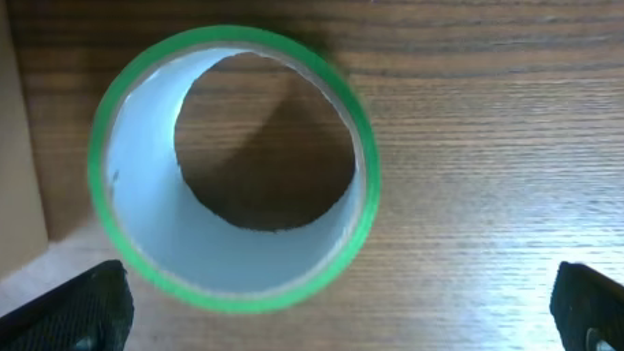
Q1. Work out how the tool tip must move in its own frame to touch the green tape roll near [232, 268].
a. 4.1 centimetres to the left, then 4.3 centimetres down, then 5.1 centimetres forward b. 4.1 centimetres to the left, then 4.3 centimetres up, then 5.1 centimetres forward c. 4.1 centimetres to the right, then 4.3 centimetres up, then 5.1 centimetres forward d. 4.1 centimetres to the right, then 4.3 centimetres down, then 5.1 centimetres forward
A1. a

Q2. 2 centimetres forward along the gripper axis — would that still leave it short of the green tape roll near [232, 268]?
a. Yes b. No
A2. a

